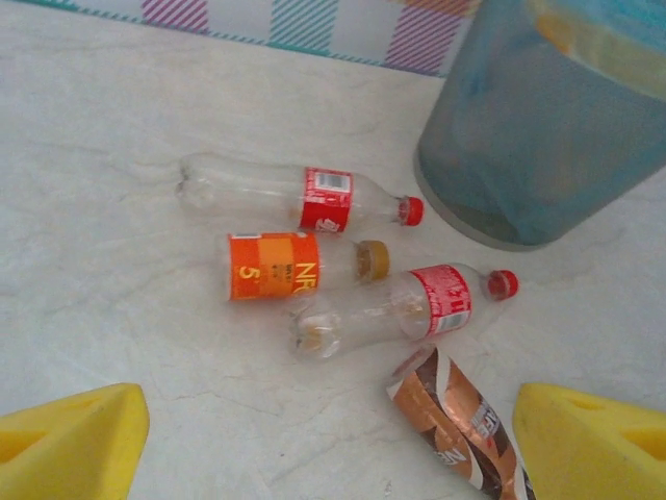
**Question:** Give me the range from the camera to the orange-labelled bottle at [273, 267]. Answer in m.
**Answer:** 0.338 metres

**Question:** Give me the range from the camera to the brown bottle at [450, 409]. Answer in m.
**Answer:** 0.308 metres

**Question:** Give me the range from the camera to pixel [314, 280]. Answer in m.
**Answer:** 0.352 metres

**Question:** Give me the range from the camera to pixel [400, 478]. Answer in m.
**Answer:** 0.328 metres

**Question:** Give me the range from the camera to pixel [350, 346]. Answer in m.
**Answer:** 0.338 metres

**Question:** Give me the range from the camera to pixel [546, 133]. Answer in m.
**Answer:** 0.334 metres

